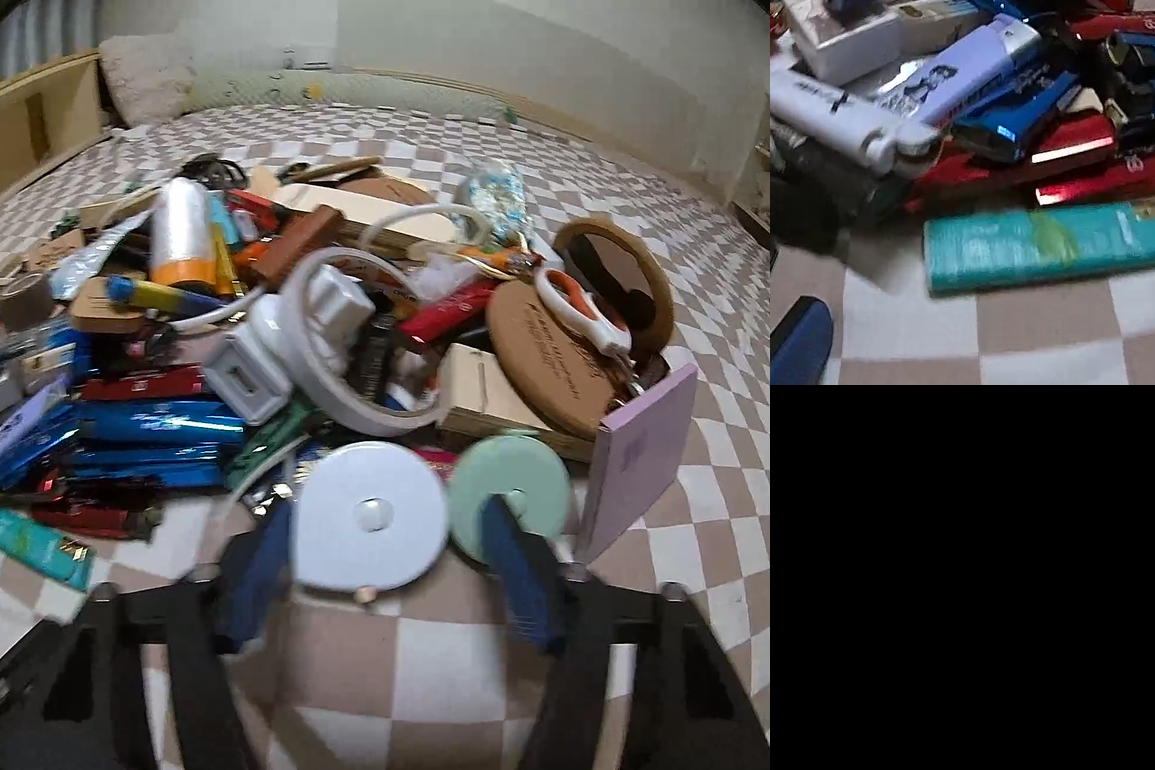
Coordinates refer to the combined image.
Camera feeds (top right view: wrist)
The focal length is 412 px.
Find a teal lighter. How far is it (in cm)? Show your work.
Location: (1058, 248)
Endpoints: (1053, 209), (1062, 281)
Span in pixels = sqrt((1062 - 1053)^2 + (281 - 209)^2) = 73 px
True span: about 2.1 cm
Depth = focal length * true span / span in pixels = 412 * 2.1 / 73 = 11.9 cm
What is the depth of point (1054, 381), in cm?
9.8
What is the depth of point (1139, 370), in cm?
9.9
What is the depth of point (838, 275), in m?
0.115
